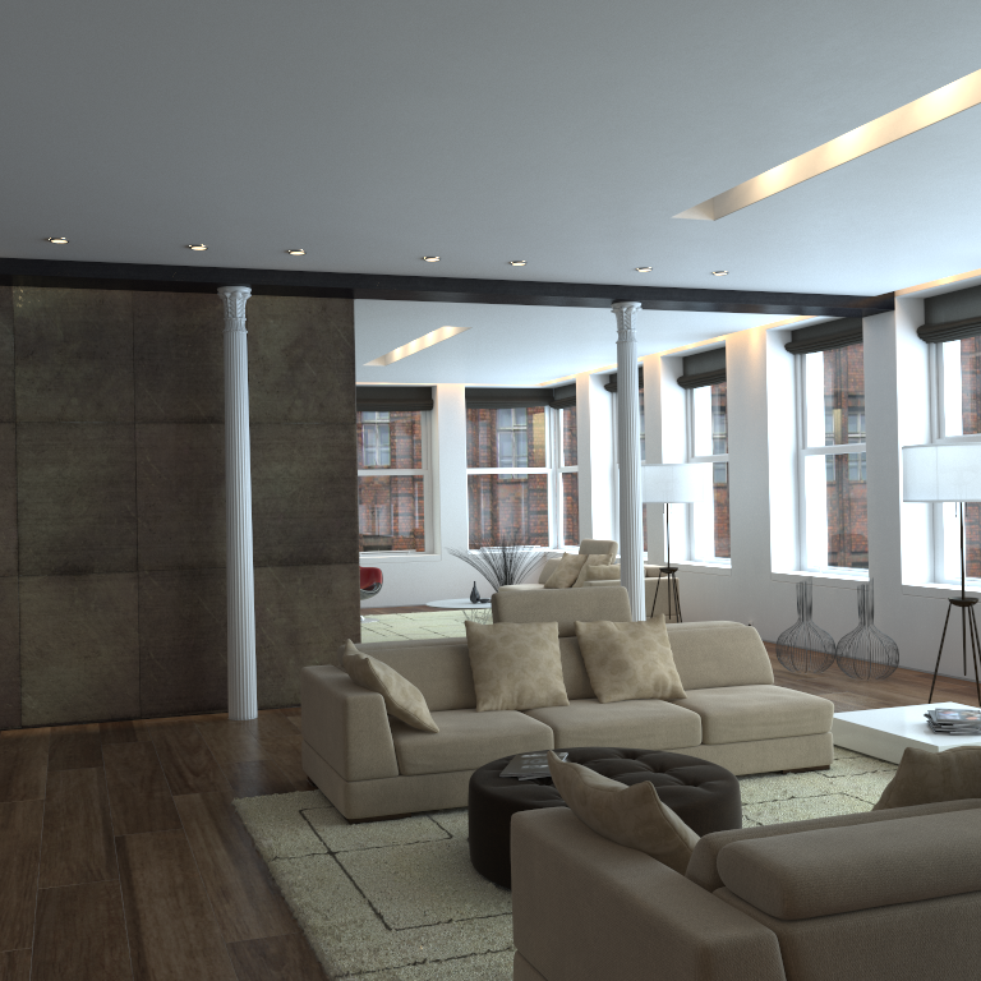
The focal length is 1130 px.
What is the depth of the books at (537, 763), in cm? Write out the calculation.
Endpoints: (499, 776), (567, 752)
Real size ~ 28.8 cm
Size in pixels = sqrt((567 - 499)**2 + (776 - 752)**2) = 72 px
Depth = focal length * real size / size in pixels = 1130 * 28.8 / 72 = 452.0 cm
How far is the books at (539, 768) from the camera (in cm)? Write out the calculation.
Endpoints: (508, 762), (566, 761)
Real size ~ 23.0 cm
Size in pixels = sqrt((566 - 508)**2 + (762 - 761)**2) = 58 px
Depth = focal length * real size / size in pixels = 1130 * 23.0 / 58 = 448.1 cm
